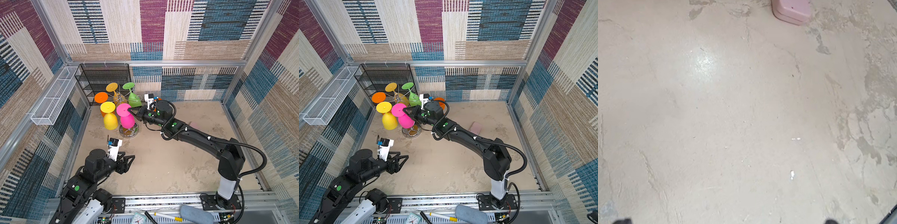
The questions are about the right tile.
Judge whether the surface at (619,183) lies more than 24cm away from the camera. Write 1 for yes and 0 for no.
1

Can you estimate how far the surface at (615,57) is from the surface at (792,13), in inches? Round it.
That's roughly 12in.

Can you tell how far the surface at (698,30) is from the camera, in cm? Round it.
It's 42cm away.

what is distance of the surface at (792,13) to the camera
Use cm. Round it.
Around 49cm.

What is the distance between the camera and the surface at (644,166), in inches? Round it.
Roughly 12in from the viewpoint.

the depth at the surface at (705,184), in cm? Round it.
It's about 34cm away.

